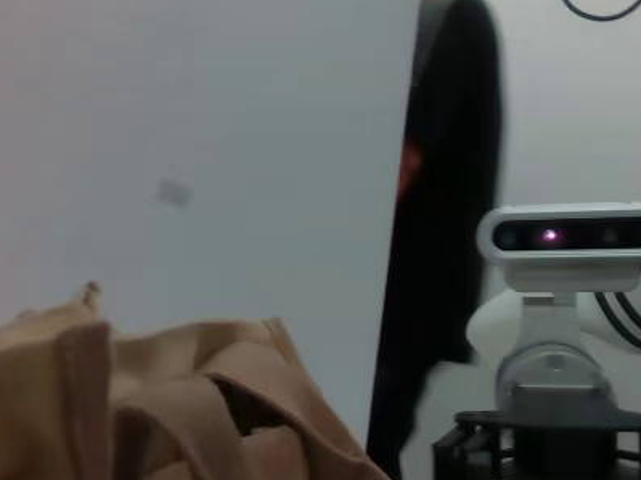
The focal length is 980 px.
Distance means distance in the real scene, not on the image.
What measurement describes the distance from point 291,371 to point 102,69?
1.878ft

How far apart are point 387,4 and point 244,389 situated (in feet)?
1.93

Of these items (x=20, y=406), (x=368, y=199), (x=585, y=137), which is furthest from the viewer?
(x=585, y=137)

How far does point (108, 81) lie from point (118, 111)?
0.03m

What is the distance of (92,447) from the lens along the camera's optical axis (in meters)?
0.21

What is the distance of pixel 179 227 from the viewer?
0.88m

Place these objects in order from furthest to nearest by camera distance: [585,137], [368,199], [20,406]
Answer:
[585,137], [368,199], [20,406]

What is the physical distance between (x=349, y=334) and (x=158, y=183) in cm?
22.0

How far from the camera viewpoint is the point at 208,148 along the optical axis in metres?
0.88

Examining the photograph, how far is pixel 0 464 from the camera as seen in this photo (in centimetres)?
21.4

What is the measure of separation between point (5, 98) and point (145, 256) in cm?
19.5

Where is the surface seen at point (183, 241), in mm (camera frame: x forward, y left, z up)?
(877, 123, -1)

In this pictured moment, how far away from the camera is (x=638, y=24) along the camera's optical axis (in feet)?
5.99

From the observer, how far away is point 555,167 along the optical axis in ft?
5.96

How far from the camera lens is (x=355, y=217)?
86.6 cm

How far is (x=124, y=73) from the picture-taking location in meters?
0.89

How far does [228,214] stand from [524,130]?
1071 millimetres

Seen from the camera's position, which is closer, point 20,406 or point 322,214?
point 20,406

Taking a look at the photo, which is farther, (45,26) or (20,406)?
(45,26)

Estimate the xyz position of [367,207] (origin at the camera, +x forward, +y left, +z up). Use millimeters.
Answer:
(866, -41, 28)

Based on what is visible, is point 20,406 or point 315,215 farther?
point 315,215

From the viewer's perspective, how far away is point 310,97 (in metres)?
0.87

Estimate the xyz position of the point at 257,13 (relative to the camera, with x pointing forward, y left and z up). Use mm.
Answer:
(879, 56, 204)
